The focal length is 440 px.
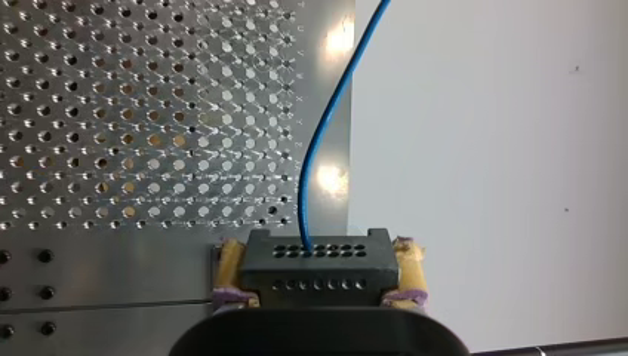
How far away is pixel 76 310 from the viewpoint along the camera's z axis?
379 millimetres

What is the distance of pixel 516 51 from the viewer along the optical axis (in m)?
0.505

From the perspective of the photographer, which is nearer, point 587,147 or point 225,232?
point 225,232

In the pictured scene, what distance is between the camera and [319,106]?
41.2 centimetres

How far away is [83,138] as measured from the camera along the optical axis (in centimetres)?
36.8

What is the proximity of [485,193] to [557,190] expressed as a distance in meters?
0.102

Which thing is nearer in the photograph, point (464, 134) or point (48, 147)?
point (48, 147)

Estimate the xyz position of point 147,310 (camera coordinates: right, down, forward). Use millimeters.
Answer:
(-148, 106, 394)

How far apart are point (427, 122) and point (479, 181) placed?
0.314ft

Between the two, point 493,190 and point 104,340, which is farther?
point 493,190

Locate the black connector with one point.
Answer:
(317, 261)

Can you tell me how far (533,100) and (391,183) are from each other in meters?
0.198

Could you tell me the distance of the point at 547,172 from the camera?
1.763 ft

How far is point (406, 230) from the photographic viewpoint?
1.628ft

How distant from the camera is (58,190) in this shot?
36.7 cm

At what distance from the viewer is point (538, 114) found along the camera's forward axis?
52.1 cm

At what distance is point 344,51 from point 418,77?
0.346 ft

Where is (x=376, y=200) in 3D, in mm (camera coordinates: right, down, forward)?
(66, 11, 480)
